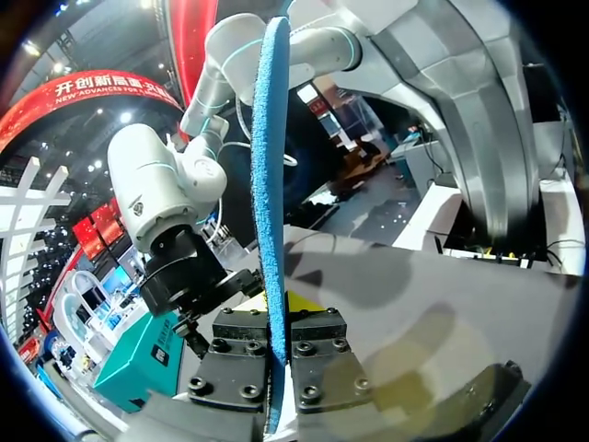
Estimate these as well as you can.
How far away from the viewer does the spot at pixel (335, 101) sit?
About 422.1 centimeters.
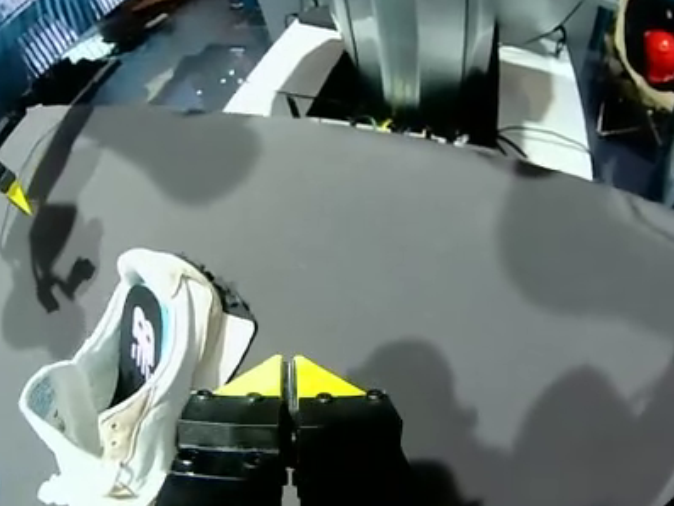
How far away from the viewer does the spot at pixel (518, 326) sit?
About 26.8 centimeters.
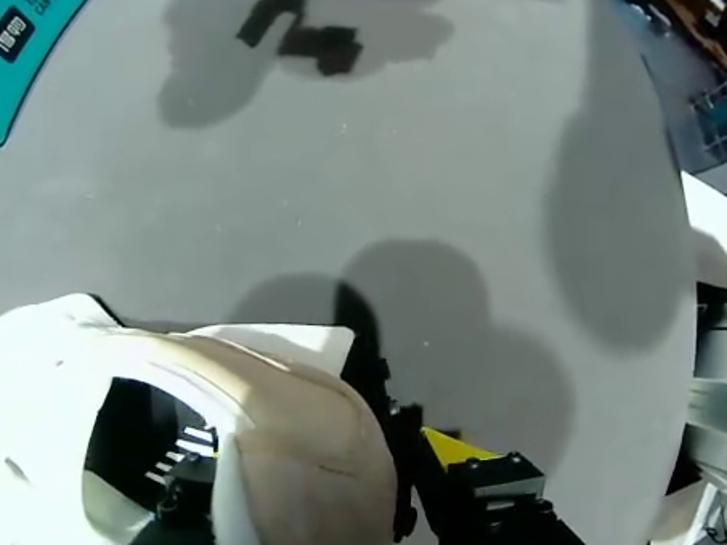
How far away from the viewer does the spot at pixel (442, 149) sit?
About 16.6 centimeters.
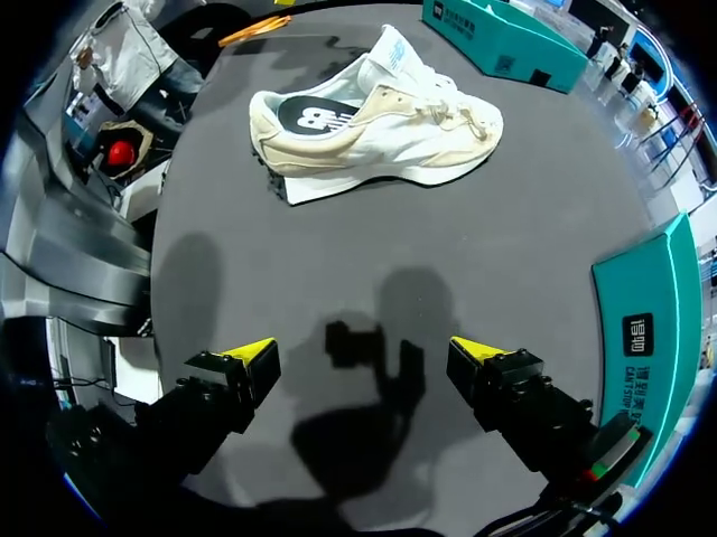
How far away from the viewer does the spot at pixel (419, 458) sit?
About 17.4 centimeters.
